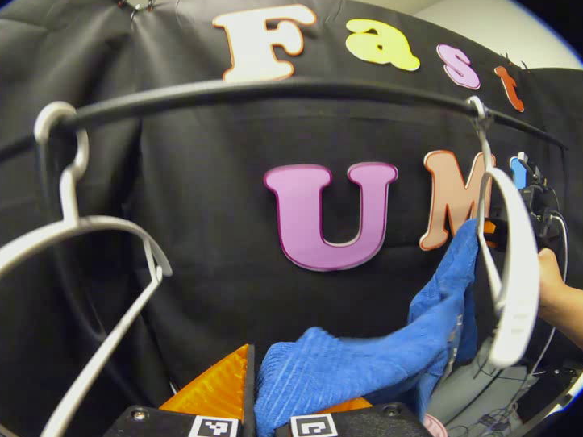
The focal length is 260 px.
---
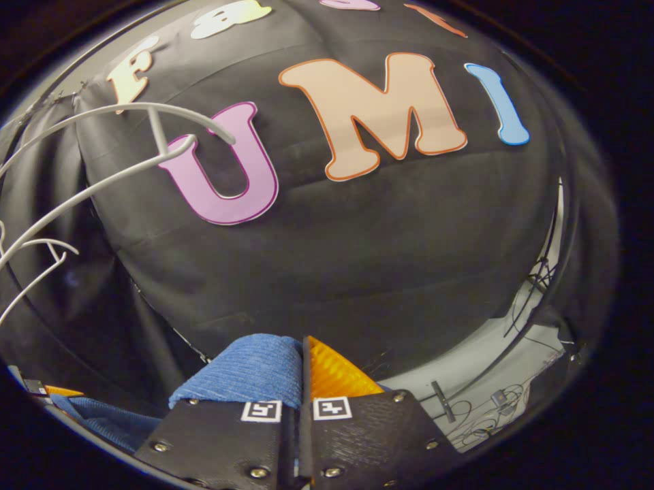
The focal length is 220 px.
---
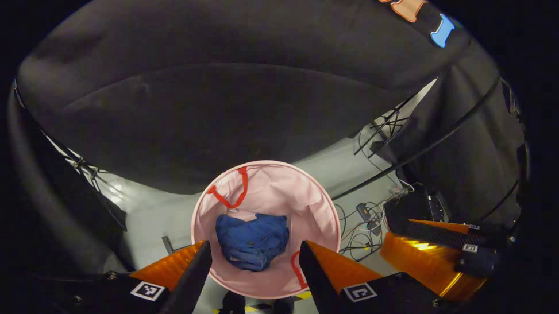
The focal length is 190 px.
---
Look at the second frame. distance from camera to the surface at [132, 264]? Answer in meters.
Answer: 0.501
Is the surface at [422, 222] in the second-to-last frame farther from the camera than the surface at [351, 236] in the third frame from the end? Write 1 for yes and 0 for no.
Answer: 0
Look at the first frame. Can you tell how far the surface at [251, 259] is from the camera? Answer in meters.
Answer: 0.564
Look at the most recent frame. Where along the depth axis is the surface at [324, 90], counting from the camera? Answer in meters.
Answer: 0.485
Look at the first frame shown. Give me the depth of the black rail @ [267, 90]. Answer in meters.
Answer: 0.133
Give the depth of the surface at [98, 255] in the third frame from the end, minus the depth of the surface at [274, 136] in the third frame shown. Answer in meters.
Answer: -0.229
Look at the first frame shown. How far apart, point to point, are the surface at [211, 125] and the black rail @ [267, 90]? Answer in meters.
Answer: 0.454
